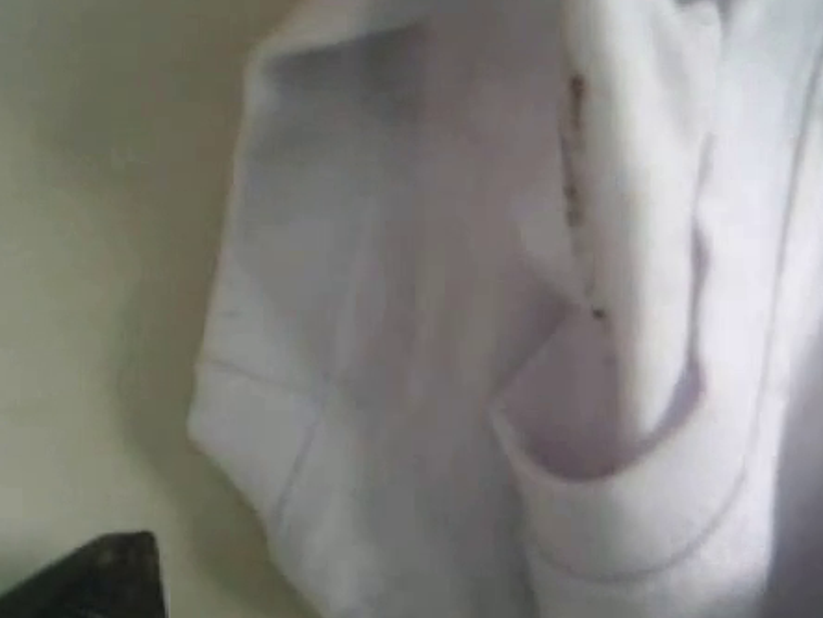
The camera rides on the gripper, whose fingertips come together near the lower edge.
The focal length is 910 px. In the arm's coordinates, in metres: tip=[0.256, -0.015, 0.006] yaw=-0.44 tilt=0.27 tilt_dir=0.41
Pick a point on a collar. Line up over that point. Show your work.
Collar: pixel (629, 511)
Going straight down, the gripper lands at: (535, 601)
Gap right in the picture ≈ 0.009 m
Gap up in the picture ≈ 0.016 m
Picture right, in the arm's axes = (cos(yaw), sin(yaw)) = (cos(-0.44), sin(-0.44)) = (0.905, -0.426)
Picture up, in the arm's axes = (-sin(yaw), cos(yaw)) = (0.426, 0.905)
Move = gap right · picture right + gap up · picture up = 0.009 · (0.905, -0.426) + 0.016 · (0.426, 0.905) = (0.015, 0.011) m
New position = tip + move = (0.256, -0.015) + (0.015, 0.011) = (0.271, -0.004) m
Distance to move = √(0.015² + 0.011²) = 0.019 m
Already lined up (within 0.02 m)? 0.019 < 0.02, so yes
